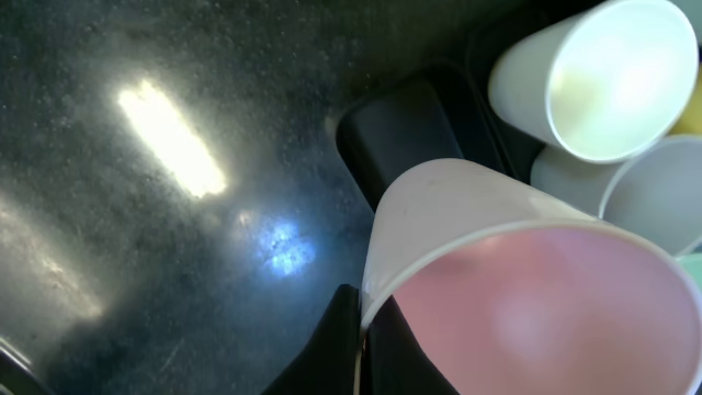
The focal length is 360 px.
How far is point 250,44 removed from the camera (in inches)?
9.20

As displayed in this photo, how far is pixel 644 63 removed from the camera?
18.0 cm

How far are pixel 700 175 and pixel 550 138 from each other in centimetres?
8.7

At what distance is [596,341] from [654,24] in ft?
0.53

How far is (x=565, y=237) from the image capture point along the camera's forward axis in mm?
124

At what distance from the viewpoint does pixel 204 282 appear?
271 mm

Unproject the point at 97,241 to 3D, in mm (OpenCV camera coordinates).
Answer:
(-176, 31, 252)

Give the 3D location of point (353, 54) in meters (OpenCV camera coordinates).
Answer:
(0.007, -0.099, 0.245)

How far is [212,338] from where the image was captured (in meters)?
0.28

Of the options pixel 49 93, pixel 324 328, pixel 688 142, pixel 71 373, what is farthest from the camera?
pixel 71 373

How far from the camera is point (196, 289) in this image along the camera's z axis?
0.890ft

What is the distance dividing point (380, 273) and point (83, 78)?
0.24 meters

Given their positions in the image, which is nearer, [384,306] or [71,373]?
[384,306]

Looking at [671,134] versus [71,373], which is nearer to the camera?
[671,134]

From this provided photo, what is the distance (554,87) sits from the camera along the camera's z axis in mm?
182

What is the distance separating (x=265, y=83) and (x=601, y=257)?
0.690 feet

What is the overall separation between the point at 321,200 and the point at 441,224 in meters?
0.18

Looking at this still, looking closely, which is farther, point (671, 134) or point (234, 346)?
point (234, 346)

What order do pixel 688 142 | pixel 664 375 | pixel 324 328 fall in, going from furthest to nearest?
1. pixel 688 142
2. pixel 664 375
3. pixel 324 328

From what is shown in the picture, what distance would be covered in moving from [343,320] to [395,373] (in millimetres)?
21

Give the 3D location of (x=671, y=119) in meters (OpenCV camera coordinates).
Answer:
(0.173, -0.042, 0.185)

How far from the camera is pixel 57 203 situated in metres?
0.24

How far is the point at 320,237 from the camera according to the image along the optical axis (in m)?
0.28
